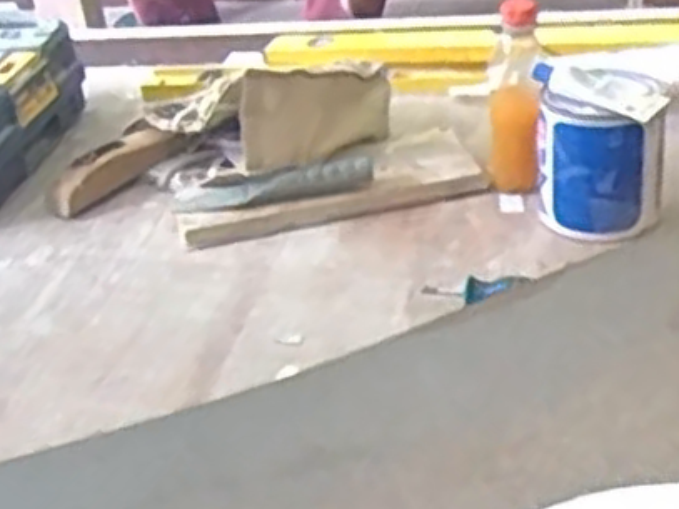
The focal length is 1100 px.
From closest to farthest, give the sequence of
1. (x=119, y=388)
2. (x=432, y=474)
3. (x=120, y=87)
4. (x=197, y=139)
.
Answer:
(x=432, y=474) < (x=119, y=388) < (x=197, y=139) < (x=120, y=87)

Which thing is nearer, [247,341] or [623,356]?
[623,356]

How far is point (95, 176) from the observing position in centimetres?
108.9

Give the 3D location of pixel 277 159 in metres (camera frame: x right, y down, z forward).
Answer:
(-0.060, -0.091, 1.054)

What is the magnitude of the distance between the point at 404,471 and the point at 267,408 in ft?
0.396

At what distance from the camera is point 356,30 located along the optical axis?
1.349 m

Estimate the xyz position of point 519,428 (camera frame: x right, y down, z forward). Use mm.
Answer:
(116, 114, 751)

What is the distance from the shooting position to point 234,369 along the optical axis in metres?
0.855

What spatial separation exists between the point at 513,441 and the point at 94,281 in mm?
412

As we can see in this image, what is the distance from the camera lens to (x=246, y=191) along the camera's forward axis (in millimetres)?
1029

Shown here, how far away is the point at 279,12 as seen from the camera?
8.471ft

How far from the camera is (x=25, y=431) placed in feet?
2.619

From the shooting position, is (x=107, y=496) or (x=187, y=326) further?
(x=187, y=326)

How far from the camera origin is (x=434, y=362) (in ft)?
2.701

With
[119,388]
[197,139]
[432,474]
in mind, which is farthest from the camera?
[197,139]

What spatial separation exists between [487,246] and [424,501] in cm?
32.1

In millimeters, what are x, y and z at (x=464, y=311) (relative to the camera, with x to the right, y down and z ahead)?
(93, 43, 860)

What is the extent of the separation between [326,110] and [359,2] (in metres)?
0.432

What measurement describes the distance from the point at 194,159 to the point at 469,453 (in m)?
0.508

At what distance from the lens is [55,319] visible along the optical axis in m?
0.925

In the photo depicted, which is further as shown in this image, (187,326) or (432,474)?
(187,326)

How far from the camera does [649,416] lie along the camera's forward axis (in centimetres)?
73.4

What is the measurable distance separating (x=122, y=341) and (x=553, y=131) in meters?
0.405
